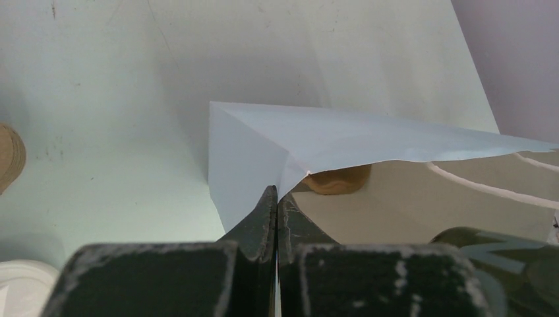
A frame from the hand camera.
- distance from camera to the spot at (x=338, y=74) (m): 0.497
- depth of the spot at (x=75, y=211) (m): 0.317
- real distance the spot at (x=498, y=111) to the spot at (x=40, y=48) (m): 0.897
